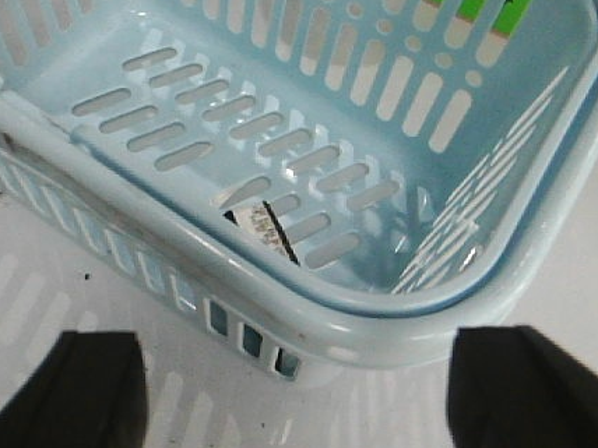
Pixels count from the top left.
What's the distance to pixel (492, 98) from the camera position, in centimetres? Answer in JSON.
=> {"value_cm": 36.4}
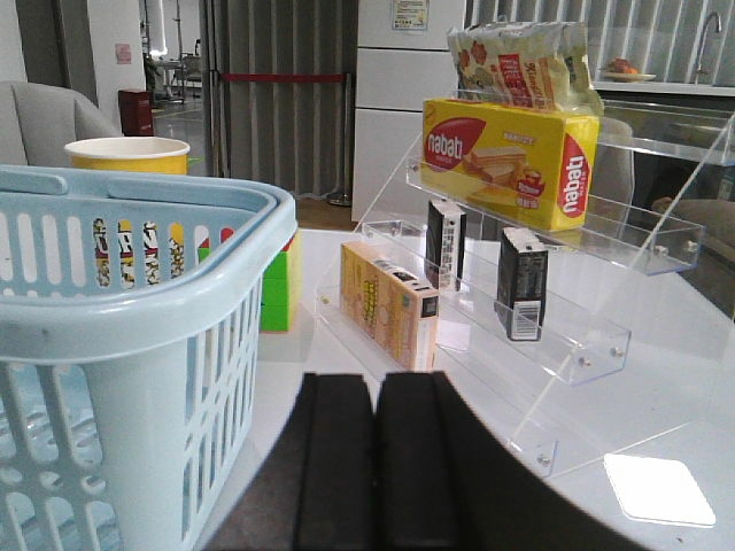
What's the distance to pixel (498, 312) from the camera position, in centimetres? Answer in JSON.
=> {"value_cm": 43.3}
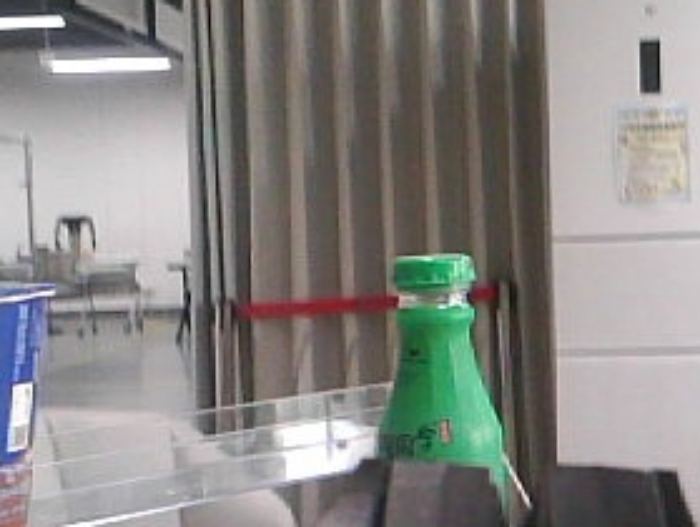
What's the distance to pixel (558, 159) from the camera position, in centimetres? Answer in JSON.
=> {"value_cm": 339.7}
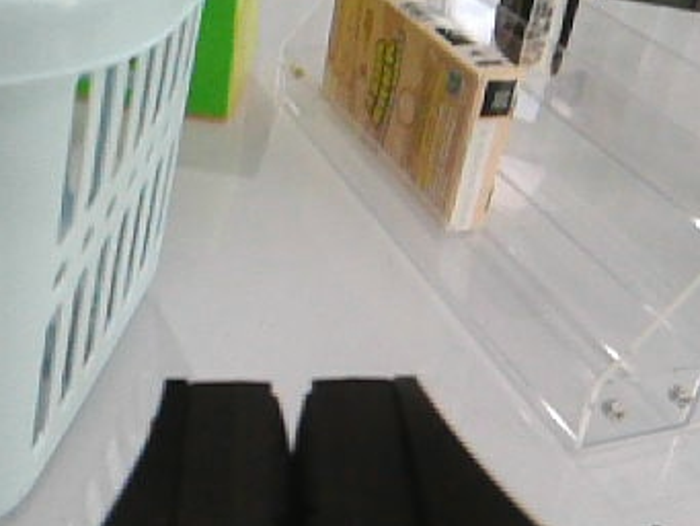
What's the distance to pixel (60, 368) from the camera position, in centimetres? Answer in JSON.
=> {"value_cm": 30.7}
